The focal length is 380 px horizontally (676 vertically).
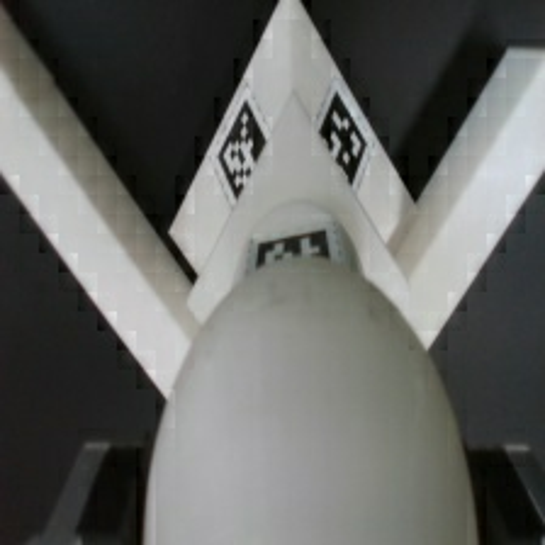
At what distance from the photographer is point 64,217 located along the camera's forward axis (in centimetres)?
16.1

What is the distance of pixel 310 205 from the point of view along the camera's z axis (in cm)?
12.3

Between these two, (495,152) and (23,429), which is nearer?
(495,152)

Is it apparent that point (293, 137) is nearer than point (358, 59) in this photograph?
Yes

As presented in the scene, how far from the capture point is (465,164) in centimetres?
16.7

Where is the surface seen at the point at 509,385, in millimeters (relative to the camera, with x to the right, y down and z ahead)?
(127, 36, 210)

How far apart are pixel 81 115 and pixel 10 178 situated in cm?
3.7

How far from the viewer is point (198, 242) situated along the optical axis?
0.592 ft

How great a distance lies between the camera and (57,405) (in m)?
0.213

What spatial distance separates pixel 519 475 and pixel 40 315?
214 mm

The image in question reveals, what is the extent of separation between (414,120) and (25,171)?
0.172 m

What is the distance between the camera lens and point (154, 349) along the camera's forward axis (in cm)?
17.2

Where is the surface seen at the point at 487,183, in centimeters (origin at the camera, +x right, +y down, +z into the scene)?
(8.7, -1.9, 15.8)

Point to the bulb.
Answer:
[305,390]

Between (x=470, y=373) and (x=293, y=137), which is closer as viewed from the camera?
(x=293, y=137)

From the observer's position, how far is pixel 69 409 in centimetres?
21.3

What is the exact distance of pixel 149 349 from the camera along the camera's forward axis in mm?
172

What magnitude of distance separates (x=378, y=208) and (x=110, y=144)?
0.421ft
